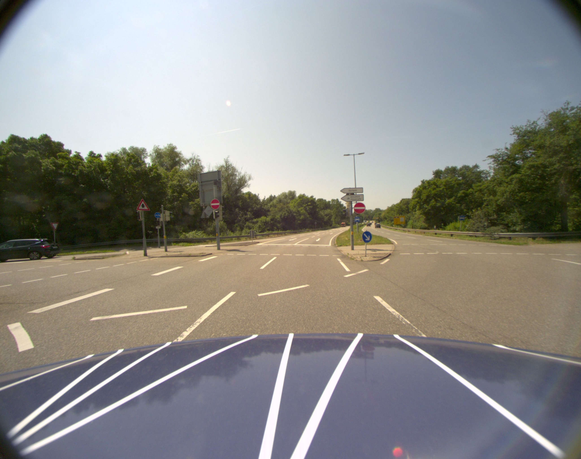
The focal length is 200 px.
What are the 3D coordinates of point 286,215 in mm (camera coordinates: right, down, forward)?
(-1229, -4007, 51774)

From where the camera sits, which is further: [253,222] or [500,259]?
[253,222]

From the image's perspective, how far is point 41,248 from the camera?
14821 millimetres

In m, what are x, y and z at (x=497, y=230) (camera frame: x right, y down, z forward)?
(18.54, -0.15, 18.33)

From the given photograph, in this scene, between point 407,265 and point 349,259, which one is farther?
point 349,259

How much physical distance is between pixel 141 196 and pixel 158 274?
24385 mm

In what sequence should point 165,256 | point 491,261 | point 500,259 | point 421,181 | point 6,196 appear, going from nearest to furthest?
point 491,261 → point 500,259 → point 165,256 → point 6,196 → point 421,181

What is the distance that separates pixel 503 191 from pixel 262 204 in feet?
133

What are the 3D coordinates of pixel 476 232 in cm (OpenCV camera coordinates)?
(1945, 11, 2144)

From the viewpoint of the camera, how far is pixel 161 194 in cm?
2707

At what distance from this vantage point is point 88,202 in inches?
883

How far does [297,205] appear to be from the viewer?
2843 inches

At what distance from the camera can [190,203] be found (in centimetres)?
2916

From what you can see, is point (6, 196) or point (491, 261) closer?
point (491, 261)

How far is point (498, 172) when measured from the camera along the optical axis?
62.2ft

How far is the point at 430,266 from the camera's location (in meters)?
8.34

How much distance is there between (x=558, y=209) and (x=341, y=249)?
19.5 meters

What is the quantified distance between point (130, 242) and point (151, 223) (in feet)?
13.5

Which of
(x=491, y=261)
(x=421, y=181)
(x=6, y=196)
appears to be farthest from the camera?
(x=421, y=181)

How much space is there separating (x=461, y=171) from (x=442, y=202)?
3722 centimetres

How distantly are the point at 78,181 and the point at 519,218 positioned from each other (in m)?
43.5

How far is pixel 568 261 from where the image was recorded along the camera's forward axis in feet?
29.2

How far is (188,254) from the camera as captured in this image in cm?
1389
